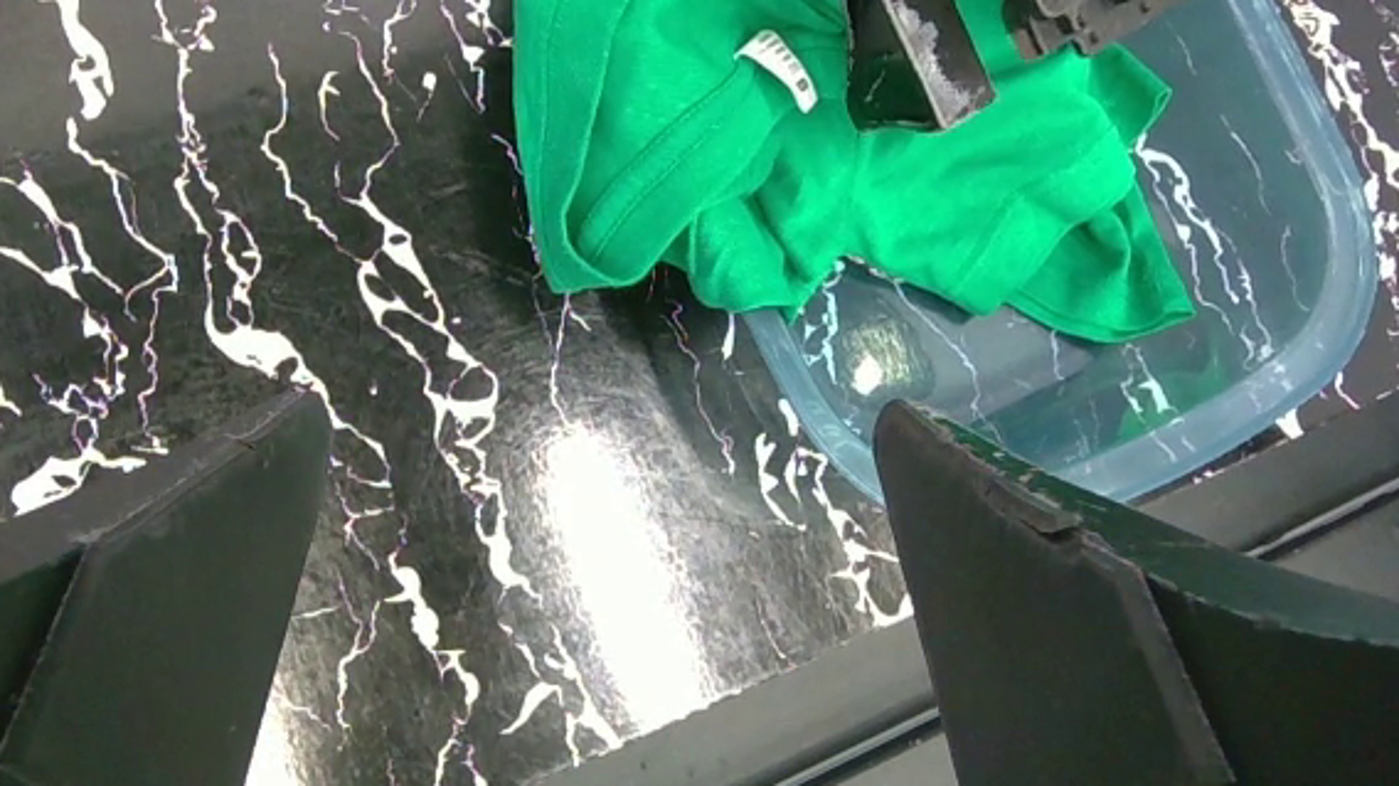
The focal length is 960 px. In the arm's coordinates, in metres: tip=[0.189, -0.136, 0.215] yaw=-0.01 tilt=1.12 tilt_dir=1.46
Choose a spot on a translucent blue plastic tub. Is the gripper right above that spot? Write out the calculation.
Translucent blue plastic tub: at (1247, 173)
Spot straight below the gripper: (488, 495)
Error right in the picture ≈ 0.332 m
Error up in the picture ≈ 0.146 m
Picture right, in the arm's axes = (cos(yaw), sin(yaw)) = (cos(-0.01), sin(-0.01)) = (1.000, -0.010)
Picture up, in the arm's axes = (-sin(yaw), cos(yaw)) = (0.010, 1.000)
Move = error right · picture right + error up · picture up = 0.332 · (1.000, -0.010) + 0.146 · (0.010, 1.000) = (0.333, 0.143) m
Goal = tip + move = (0.189, -0.136) + (0.333, 0.143) = (0.522, 0.007) m
Distance to move = √(0.333² + 0.143²) = 0.362 m
Lined up (within 0.02 m)? 0.362 ≥ 0.02, so no
